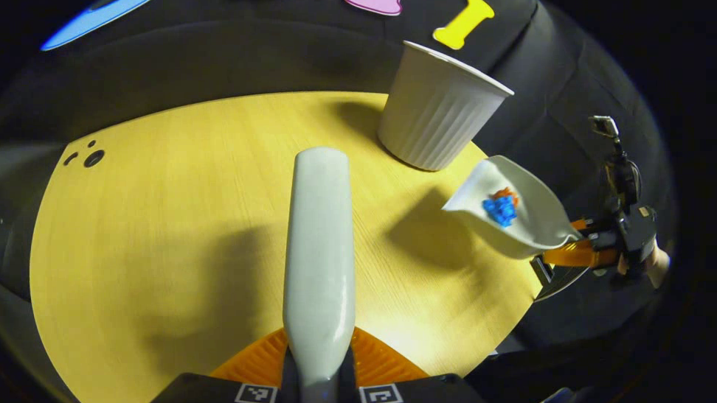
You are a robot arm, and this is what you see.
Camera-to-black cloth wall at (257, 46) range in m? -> 0.346 metres
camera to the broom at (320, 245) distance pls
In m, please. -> 0.112 metres
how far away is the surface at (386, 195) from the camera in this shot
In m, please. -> 0.360 metres
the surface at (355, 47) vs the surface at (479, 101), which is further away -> The surface at (355, 47)
